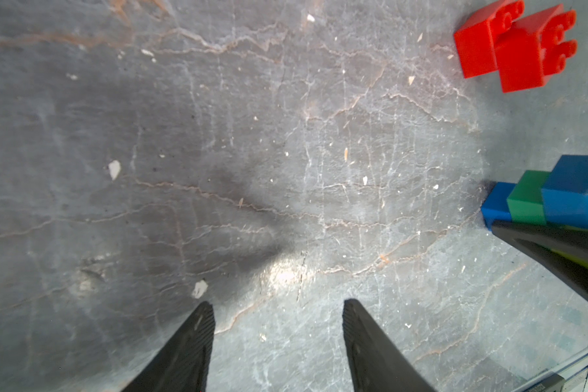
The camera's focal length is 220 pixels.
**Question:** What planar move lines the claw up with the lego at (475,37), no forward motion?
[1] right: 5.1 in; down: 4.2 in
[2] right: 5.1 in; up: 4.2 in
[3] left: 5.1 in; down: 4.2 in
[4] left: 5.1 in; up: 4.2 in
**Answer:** 2

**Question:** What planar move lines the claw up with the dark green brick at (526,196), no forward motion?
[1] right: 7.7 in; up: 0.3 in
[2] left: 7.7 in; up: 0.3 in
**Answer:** 1

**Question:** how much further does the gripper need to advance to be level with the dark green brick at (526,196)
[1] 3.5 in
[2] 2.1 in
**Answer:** 1

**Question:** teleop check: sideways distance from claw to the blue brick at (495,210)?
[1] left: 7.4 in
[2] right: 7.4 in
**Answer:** 2

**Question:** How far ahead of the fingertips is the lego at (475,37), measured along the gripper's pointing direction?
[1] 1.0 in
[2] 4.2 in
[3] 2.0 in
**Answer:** 2

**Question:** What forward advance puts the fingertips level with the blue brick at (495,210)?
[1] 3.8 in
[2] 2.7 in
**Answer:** 1

